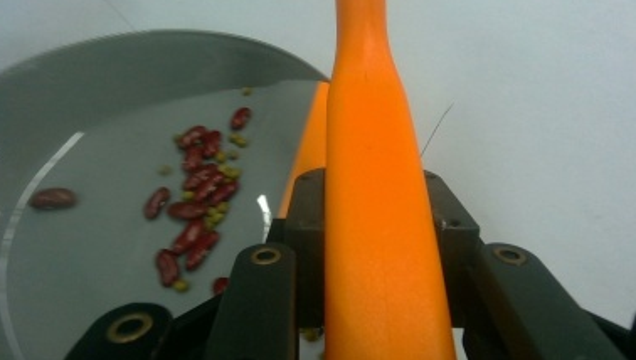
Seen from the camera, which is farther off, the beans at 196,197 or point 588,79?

Point 588,79.

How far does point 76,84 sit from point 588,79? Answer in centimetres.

Approximately 26.2 cm.

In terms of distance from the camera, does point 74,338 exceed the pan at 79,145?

No.

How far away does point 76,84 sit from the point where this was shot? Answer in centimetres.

Approximately 17.7 cm.

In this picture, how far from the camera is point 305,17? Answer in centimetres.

Approximately 23.6 cm.

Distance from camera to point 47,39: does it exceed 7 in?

Yes.

